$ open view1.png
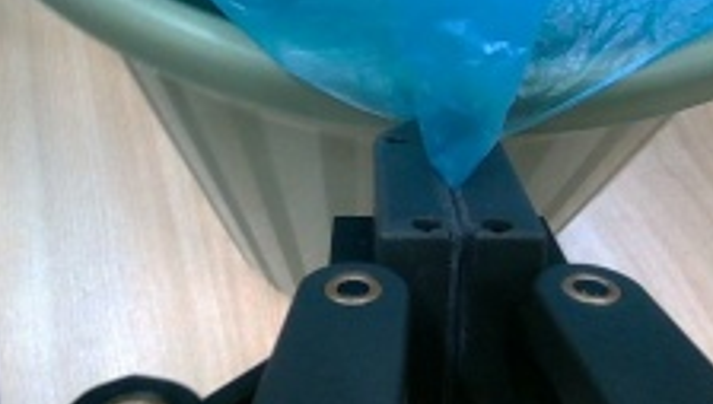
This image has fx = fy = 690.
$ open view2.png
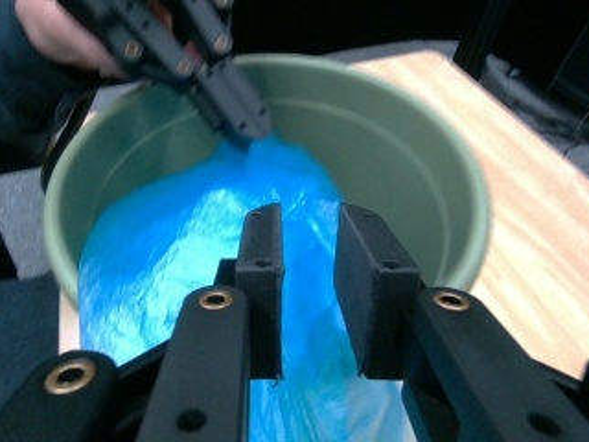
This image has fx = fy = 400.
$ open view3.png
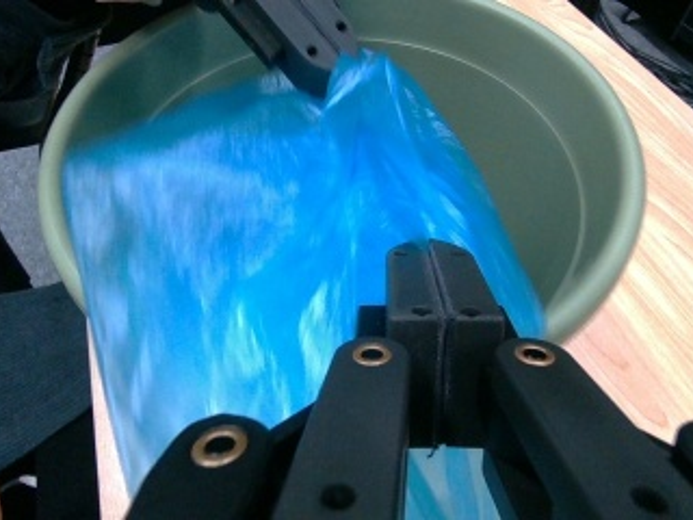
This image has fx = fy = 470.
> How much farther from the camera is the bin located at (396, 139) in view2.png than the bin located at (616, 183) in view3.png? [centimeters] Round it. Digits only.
10
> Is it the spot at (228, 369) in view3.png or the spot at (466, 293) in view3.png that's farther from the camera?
spot at (228, 369) in view3.png
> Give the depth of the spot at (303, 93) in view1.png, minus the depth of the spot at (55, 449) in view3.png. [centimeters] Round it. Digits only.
-23
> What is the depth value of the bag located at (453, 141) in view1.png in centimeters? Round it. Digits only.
9
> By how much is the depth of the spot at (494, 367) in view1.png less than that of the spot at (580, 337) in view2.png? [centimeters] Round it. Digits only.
28
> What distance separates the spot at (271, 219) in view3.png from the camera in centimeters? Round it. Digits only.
14
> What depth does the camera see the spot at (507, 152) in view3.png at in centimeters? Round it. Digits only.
24
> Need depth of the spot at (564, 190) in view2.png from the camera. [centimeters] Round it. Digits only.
48
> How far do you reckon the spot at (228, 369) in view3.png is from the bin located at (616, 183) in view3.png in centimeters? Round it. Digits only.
14
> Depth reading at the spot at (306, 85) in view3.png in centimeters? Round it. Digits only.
14
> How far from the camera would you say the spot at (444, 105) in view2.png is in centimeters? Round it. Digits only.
59
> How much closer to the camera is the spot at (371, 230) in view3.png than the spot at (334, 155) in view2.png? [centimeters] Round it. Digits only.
17
